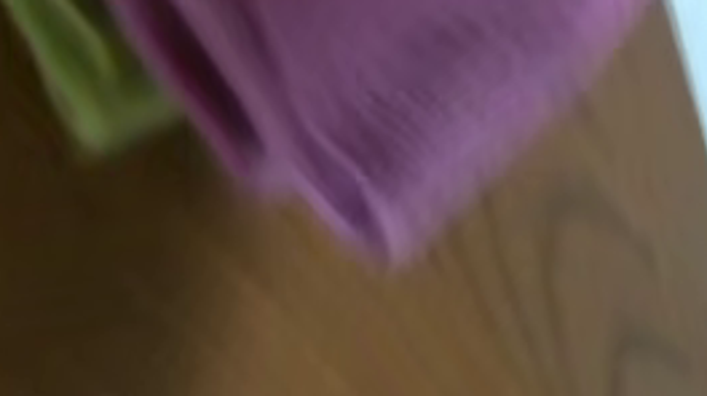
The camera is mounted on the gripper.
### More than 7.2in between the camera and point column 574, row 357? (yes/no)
Yes

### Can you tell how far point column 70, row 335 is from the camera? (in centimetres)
The z-distance from the camera to point column 70, row 335 is 24.9cm.

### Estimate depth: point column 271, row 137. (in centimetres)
From the lens, point column 271, row 137 is about 19.9cm away.

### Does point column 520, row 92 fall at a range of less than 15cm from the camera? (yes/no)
No

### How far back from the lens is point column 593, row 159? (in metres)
The camera is separated from point column 593, row 159 by 0.387m.

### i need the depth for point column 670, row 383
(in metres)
The estimated depth of point column 670, row 383 from the camera is 0.503m.

